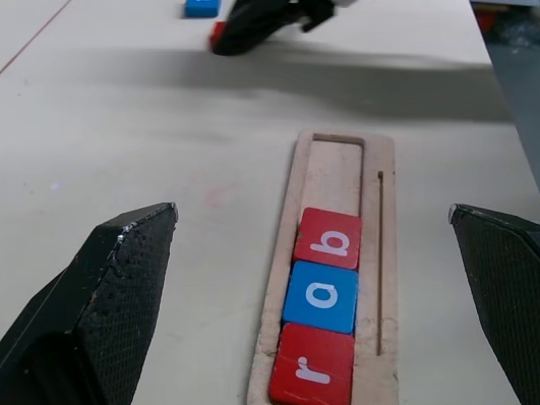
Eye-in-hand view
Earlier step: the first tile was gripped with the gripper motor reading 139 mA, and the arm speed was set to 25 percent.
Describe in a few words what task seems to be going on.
Placing letter tiles in a wooden holder
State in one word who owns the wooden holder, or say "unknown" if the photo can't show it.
Unknown
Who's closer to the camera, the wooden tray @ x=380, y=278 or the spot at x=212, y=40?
wooden tray @ x=380, y=278
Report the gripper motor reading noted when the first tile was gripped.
The gripper motor reading was 139 mA.
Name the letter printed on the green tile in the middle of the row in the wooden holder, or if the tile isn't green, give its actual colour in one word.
Blue
